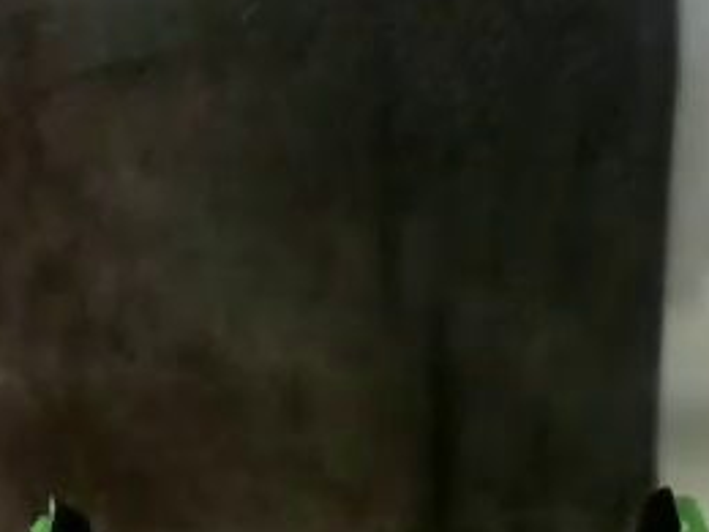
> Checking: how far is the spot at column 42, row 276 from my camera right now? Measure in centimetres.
15.8 centimetres
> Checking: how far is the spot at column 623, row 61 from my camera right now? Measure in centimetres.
13.8 centimetres
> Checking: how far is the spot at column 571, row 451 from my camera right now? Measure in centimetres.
15.9 centimetres
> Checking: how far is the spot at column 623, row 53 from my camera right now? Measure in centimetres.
13.7 centimetres
